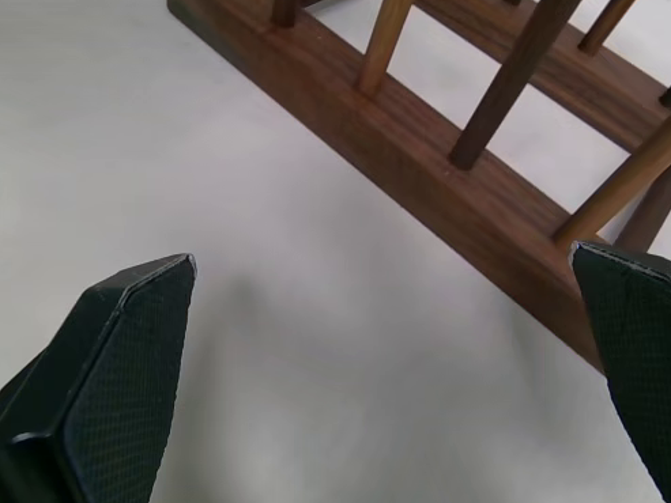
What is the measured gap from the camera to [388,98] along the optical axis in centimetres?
16.7

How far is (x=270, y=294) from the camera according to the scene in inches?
5.46

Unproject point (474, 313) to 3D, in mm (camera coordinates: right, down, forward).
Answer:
(39, 17, 152)

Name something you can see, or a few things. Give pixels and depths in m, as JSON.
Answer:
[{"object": "rack", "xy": [447, 157], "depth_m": 0.160}]

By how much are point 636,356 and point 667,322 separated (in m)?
0.01

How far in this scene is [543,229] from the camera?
152 mm

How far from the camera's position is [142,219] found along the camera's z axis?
0.467 feet

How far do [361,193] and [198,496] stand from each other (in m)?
0.10

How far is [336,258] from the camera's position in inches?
5.95

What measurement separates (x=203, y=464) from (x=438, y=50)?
18.5 cm

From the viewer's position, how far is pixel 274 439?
0.12 m

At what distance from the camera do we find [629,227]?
0.17 m

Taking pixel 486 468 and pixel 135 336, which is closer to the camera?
pixel 135 336

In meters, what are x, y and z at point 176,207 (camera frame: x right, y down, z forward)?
(-0.044, -0.012, 0.147)

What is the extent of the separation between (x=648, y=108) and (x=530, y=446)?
147mm

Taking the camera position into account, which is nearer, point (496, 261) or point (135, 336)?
point (135, 336)

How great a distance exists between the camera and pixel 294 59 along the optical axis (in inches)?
6.58
